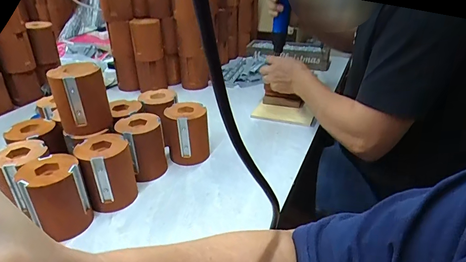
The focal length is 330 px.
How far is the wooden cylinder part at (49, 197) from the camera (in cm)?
48.1
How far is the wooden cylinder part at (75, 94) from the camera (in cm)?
53.9
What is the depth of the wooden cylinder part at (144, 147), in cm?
59.2
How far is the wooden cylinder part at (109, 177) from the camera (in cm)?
53.1
